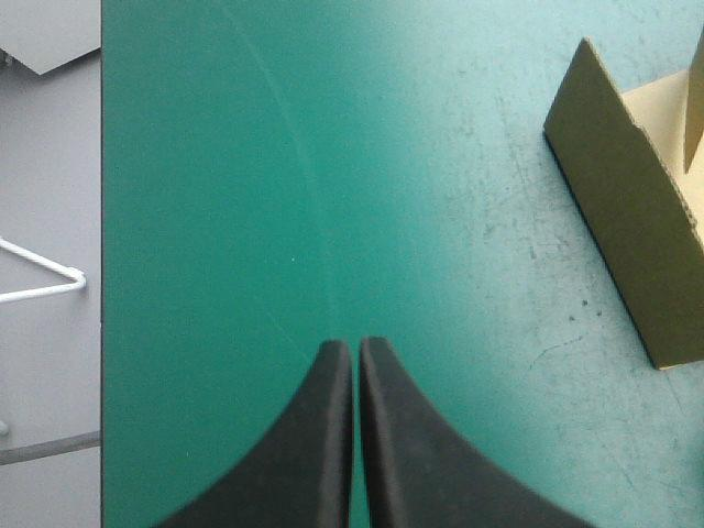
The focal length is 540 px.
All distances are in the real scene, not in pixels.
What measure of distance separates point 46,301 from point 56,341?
119mm

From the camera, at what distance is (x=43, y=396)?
4.624ft

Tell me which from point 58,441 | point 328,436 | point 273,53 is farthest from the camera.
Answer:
point 58,441

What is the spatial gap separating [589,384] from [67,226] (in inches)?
59.86

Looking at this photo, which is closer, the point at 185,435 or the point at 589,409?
the point at 589,409

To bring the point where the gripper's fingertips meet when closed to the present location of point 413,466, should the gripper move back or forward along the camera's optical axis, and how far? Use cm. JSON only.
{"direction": "back", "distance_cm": 5.0}

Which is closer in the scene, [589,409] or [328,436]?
[328,436]

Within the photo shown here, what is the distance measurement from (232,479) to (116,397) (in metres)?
0.418

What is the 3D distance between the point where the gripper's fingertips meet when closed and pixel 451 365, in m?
0.268

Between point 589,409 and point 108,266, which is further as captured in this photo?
point 108,266

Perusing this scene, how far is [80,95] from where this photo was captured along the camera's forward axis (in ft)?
5.448

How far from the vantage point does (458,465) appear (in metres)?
0.070

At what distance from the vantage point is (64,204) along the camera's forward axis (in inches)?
61.51

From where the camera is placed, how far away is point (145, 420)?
1.398 feet

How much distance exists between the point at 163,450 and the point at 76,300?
3.929 feet

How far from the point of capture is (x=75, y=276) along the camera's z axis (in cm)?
144.8

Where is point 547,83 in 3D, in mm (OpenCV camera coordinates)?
(150, -116, 411)

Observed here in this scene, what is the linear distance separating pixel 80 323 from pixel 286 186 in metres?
1.215

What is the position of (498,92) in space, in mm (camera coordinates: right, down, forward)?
(116, -111, 419)

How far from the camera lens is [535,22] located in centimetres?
42.8

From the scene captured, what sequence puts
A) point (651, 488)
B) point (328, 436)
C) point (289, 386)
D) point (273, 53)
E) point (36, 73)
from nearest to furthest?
point (328, 436) < point (651, 488) < point (289, 386) < point (273, 53) < point (36, 73)

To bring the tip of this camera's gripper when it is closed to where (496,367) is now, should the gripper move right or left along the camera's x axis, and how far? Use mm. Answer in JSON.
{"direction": "right", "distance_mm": 98}

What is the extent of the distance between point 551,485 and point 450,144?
0.795 ft

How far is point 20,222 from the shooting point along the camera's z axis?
1.589 metres

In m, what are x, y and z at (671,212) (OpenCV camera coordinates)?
(0.166, -0.012, 0.283)

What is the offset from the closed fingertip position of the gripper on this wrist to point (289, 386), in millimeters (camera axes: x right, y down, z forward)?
(-44, 79, 280)

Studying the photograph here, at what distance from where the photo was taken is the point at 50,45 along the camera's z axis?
158.6 cm
